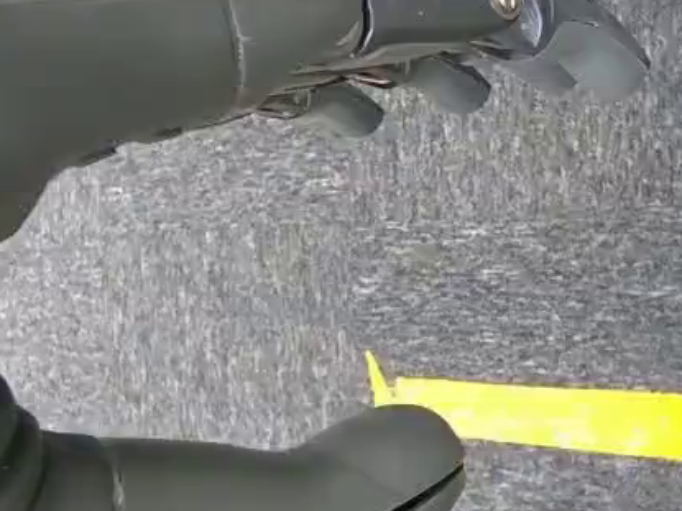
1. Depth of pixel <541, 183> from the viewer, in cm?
roughly 63.6 centimetres
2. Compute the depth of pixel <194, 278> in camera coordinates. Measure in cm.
roughly 95.7 centimetres
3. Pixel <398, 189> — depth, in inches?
roughly 29.2 inches
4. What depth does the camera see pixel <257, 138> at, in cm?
roughly 87.9 centimetres
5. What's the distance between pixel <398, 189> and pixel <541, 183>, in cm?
roughly 16.4 centimetres
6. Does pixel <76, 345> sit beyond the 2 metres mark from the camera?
no
